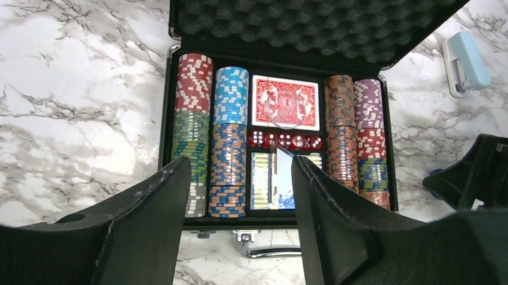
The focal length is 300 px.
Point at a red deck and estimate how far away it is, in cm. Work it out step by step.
Position in the image: (285, 102)
Edges: (283, 128), (288, 78)
Size in pixels = sqrt((288 - 283)**2 + (128 - 78)**2) = 50 px
True size ~ 6.6 cm
Depth = focal length * true size / size in pixels = 300 * 6.6 / 50 = 39.6 cm
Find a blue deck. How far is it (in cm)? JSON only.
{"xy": [275, 179], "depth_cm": 34.0}
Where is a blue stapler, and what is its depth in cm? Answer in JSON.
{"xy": [466, 60], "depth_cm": 46.9}
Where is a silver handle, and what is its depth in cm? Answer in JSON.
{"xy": [273, 252], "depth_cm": 34.5}
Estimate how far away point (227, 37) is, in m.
0.35
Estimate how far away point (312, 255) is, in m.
0.10
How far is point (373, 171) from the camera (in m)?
0.37
